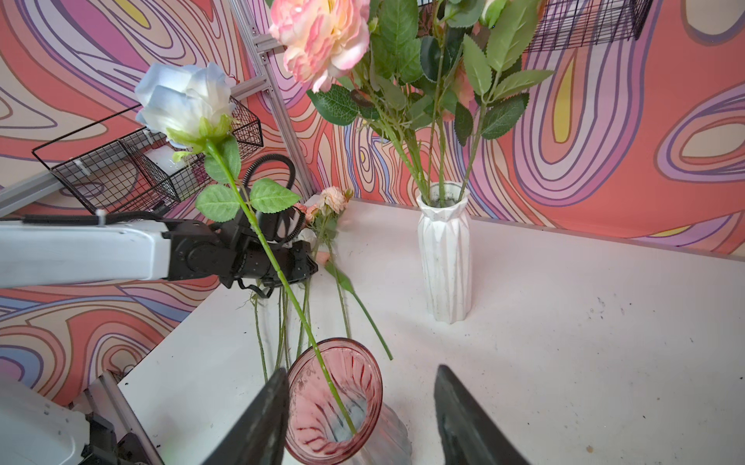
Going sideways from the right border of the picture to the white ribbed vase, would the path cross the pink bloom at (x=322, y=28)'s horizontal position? No
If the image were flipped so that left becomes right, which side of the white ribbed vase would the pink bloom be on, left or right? Right
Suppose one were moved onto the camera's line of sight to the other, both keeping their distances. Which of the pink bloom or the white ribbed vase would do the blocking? The pink bloom
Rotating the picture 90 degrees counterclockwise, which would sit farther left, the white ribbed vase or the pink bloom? The pink bloom
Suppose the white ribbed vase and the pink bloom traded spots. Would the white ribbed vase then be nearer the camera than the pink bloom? Yes
